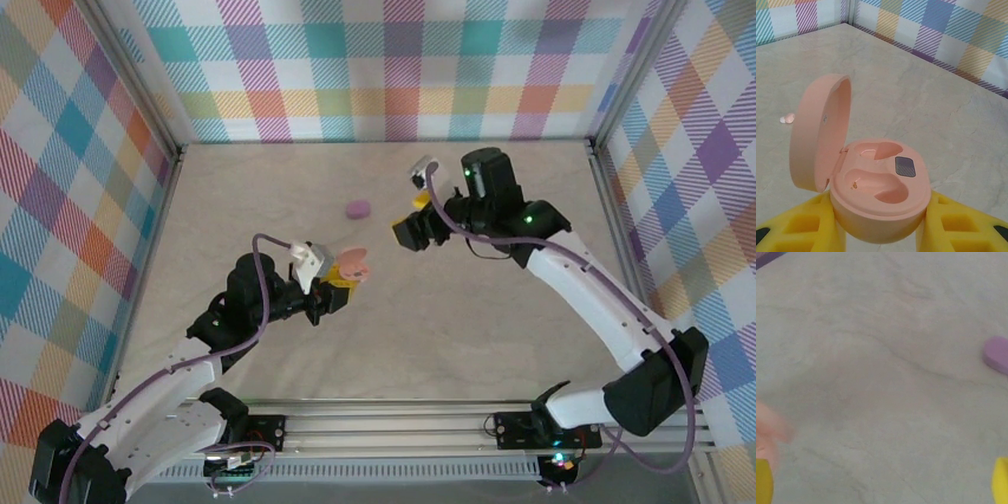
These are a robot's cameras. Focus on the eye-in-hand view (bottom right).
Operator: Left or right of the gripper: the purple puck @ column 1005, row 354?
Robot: Right
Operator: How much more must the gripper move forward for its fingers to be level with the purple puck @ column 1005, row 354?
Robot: 294 millimetres
